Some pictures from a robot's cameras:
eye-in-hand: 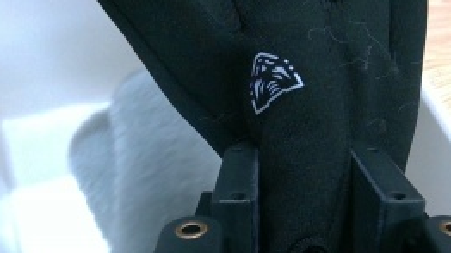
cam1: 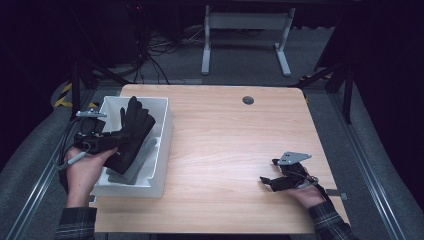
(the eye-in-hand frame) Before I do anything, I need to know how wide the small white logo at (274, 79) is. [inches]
0.5 in
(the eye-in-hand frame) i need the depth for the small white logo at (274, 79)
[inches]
4.1 in
